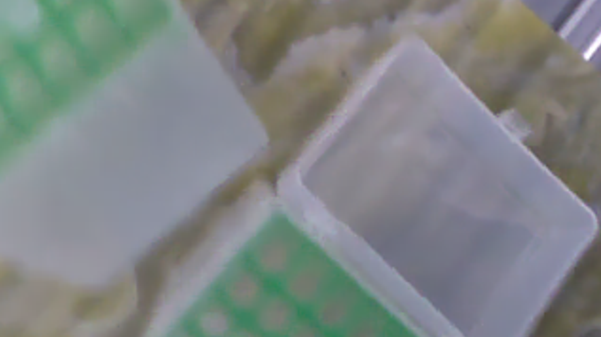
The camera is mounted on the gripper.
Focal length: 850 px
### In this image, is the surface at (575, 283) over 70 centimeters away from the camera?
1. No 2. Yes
1. No

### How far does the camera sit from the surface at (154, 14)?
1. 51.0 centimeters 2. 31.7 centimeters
2. 31.7 centimeters

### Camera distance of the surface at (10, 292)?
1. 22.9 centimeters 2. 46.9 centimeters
2. 46.9 centimeters

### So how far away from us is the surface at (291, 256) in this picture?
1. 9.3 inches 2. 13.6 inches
2. 13.6 inches

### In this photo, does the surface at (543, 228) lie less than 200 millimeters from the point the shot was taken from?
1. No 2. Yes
1. No

